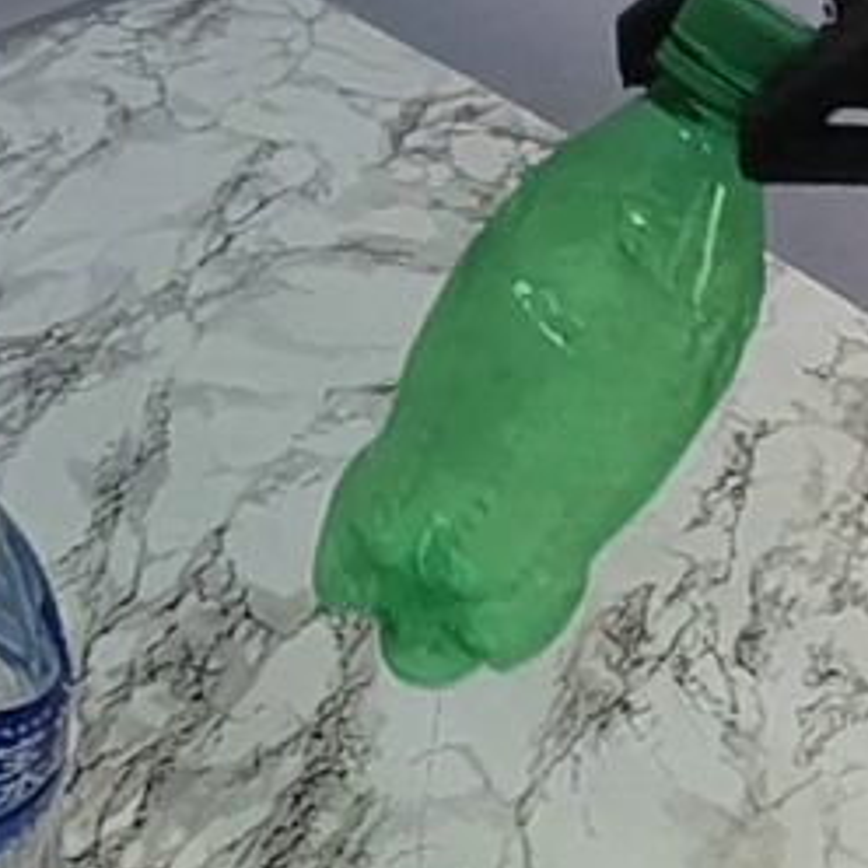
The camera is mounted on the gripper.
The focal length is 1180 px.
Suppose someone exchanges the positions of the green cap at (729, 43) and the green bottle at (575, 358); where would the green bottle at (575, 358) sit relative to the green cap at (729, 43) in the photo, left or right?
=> right
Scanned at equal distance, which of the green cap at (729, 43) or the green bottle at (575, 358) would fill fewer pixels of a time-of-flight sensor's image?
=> the green cap
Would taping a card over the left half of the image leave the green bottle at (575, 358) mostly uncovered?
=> yes
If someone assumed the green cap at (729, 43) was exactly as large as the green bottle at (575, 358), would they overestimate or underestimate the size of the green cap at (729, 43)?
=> overestimate
